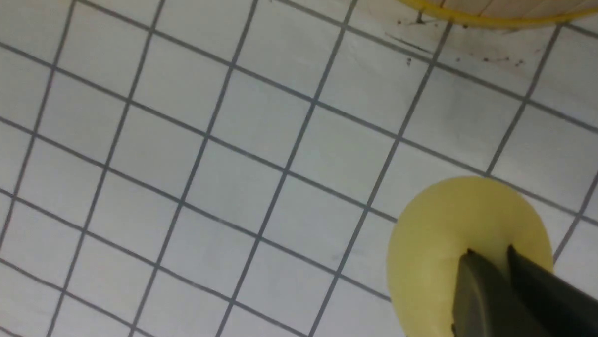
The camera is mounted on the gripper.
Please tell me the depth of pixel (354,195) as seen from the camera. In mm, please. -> 248 mm.
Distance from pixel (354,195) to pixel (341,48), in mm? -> 80 mm.
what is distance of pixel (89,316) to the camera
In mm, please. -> 299 mm.
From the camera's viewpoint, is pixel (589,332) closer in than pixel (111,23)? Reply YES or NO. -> YES.
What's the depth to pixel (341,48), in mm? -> 242 mm.
